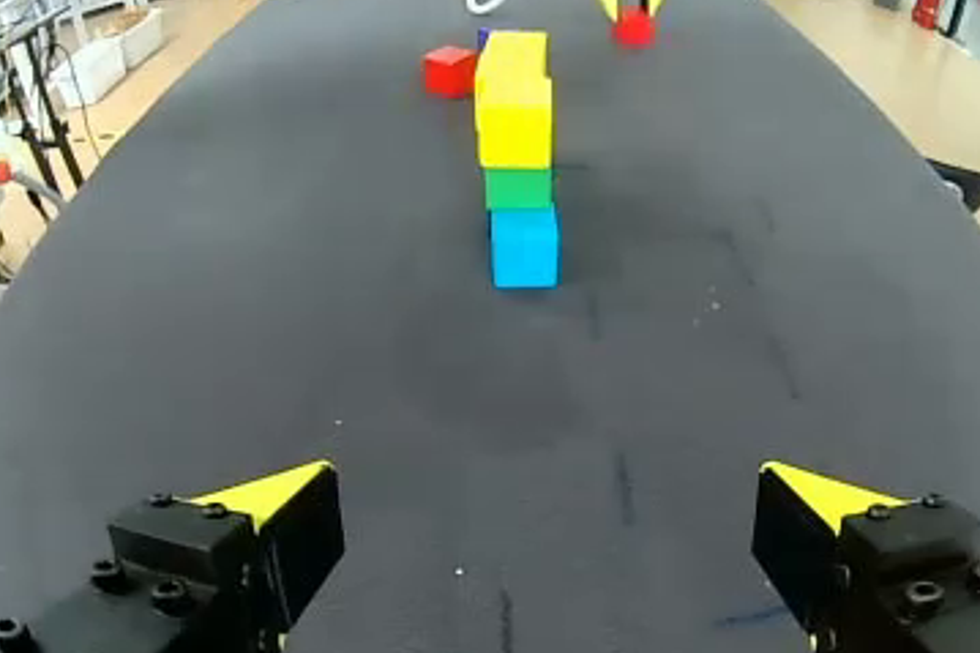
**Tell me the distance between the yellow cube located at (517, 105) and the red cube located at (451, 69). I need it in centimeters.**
20.9 cm

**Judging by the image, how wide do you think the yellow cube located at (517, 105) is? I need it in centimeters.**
3.0 cm

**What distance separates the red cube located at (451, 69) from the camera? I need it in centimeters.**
40.9 cm

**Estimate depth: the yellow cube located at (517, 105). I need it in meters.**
0.229 m

